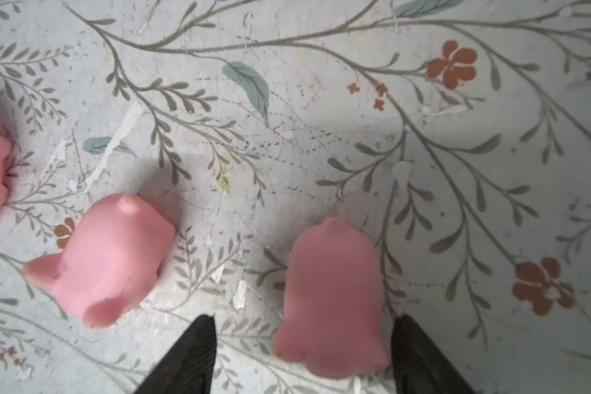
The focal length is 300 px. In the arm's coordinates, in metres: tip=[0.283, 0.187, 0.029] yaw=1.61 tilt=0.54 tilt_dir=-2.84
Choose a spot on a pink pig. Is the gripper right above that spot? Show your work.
Pink pig: at (327, 335)
Where the gripper would land: (302, 331)
Gap right in the picture ~ 0.008 m
Gap up in the picture ~ 0.004 m
Picture right, in the arm's axes = (cos(yaw), sin(yaw)) = (cos(1.61), sin(1.61)) = (-0.039, 0.999)
Picture up, in the arm's axes = (-sin(yaw), cos(yaw)) = (-0.999, -0.039)
Move = gap right * picture right + gap up * picture up = 0.008 * (-0.039, 0.999) + 0.004 * (-0.999, -0.039) = (-0.004, 0.008) m
New position = tip + move = (0.283, 0.187) + (-0.004, 0.008) = (0.279, 0.195) m
Distance to move = sqrt((-0.004)**2 + 0.008**2) = 0.009 m
Lined up (within 0.02 m)? 0.009 < 0.02, so yes
